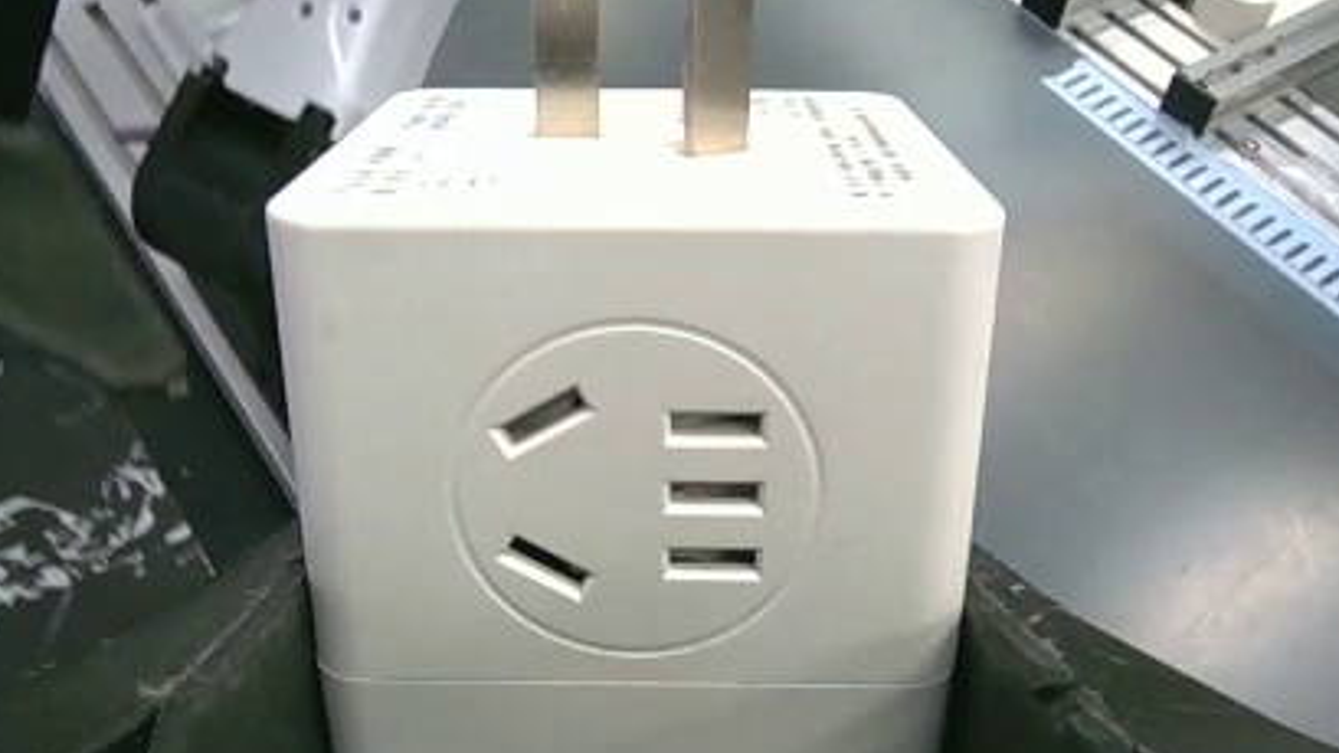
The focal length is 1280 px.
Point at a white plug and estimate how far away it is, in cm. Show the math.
Pixel: (640, 358)
Opposite edges: (286, 366), (987, 366)
Size in pixels = 987 - 286 = 701 px
True size: about 5.8 cm
Distance from the camera = focal length * true size / size in pixels = 1280 * 5.8 / 701 = 10.6 cm
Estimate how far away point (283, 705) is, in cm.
10.6
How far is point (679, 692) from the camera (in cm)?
11.5
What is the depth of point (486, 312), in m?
0.102
